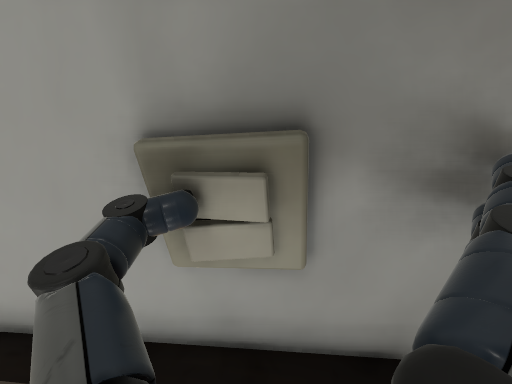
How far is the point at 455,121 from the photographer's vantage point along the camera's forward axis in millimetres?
109

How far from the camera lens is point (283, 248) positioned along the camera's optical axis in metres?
0.14

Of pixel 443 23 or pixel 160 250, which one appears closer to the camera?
pixel 443 23

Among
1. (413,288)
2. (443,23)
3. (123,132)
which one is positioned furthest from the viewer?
(413,288)

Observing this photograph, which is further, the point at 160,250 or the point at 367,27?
the point at 160,250

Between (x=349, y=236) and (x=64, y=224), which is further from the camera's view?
(x=64, y=224)

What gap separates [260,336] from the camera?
20.8 centimetres

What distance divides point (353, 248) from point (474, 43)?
110mm

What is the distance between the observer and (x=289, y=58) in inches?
4.10

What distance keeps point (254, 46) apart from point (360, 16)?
0.04m

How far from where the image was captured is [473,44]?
3.74 inches

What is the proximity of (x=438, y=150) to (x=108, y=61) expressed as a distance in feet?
0.52

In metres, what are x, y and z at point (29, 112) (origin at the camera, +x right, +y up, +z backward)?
(-0.119, 0.042, -0.130)

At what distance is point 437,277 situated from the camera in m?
0.15

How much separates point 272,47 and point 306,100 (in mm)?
26

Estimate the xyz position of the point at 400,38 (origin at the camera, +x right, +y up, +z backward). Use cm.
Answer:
(5.7, 6.0, -9.7)

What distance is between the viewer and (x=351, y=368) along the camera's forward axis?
19.6cm

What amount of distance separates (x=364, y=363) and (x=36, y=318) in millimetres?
224

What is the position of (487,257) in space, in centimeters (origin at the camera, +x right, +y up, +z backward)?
(4.9, -1.4, -5.3)

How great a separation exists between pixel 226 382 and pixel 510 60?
0.840ft

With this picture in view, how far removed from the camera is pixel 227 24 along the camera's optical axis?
10.1 centimetres

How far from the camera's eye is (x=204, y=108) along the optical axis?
0.12 metres

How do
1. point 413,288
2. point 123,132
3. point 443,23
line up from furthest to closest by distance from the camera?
point 413,288, point 123,132, point 443,23
